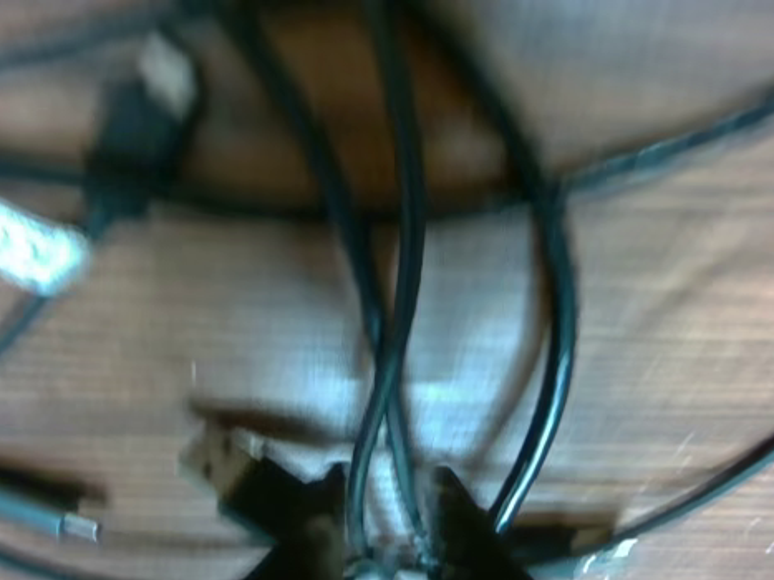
In which lateral direction, left or right, does the small white tag located at (32, 249) sit relative to the gripper?
left
How much up-down offset separates the small white tag located at (32, 249) from the TCP's approach line in the tool frame?
up 4.1 cm
How far should the end effector advance along its axis to be level with the small white tag located at (32, 249)?
around 1.1 cm
